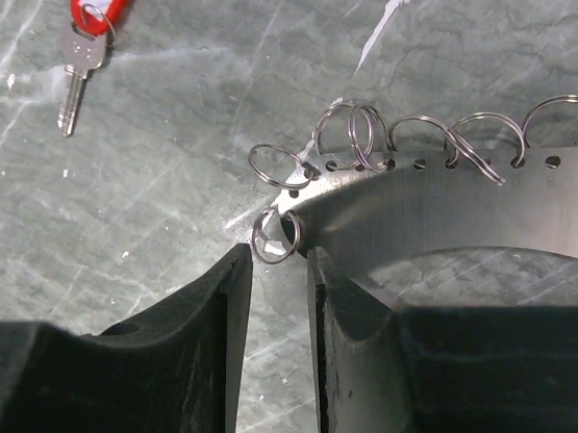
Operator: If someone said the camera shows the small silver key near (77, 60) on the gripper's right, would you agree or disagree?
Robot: disagree
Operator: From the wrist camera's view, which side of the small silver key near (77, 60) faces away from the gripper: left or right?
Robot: left
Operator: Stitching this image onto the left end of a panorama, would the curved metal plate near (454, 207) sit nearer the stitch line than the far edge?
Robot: yes
